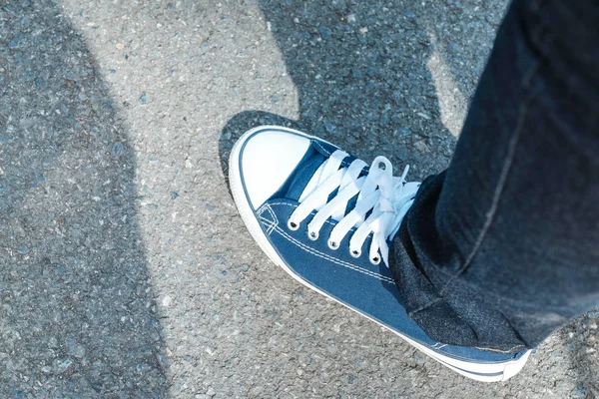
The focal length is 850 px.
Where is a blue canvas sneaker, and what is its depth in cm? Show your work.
Pixel: (339, 233)
Edges: (244, 135), (501, 380)
Size in the image = √((501 − 244)² + (380 − 135)²) = 355 px
Real size ≈ 26.9 cm
Distance = focal length × real size / size in the image = 850 × 26.9 / 355 = 64.4 cm
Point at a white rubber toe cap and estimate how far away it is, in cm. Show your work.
Pixel: (269, 160)
Edges: (246, 192), (291, 129)
Size in the image = √((291 − 246)² + (192 − 129)²) = 77 px
Real size ≈ 6.0 cm
Distance = focal length × real size / size in the image = 850 × 6.0 / 77 = 66.2 cm
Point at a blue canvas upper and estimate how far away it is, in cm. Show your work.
Pixel: (341, 264)
Edges: (242, 151), (483, 362)
Size in the image = √((483 − 242)² + (362 − 151)²) = 320 px
Real size ≈ 24.3 cm
Distance = focal length × real size / size in the image = 850 × 24.3 / 320 = 64.5 cm
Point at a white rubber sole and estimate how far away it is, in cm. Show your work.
Pixel: (271, 251)
Edges: (229, 177), (504, 380)
Size in the image = √((504 − 229)² + (380 − 177)²) = 342 px
Real size ≈ 25.8 cm
Distance = focal length × real size / size in the image = 850 × 25.8 / 342 = 64.1 cm
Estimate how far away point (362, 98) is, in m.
0.715
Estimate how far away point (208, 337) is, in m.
0.661
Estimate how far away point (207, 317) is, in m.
0.664
